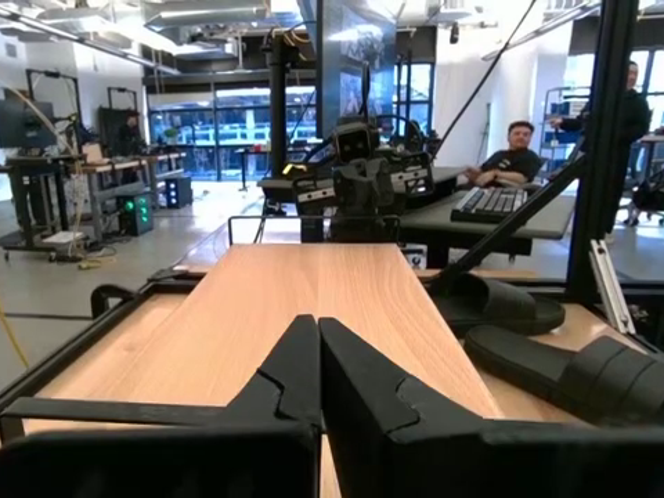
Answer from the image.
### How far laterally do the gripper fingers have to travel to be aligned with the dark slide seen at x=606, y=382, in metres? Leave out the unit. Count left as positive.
-0.298

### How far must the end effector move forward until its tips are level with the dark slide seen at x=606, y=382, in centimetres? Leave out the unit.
25.4

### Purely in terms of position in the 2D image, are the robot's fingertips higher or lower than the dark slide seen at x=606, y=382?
higher

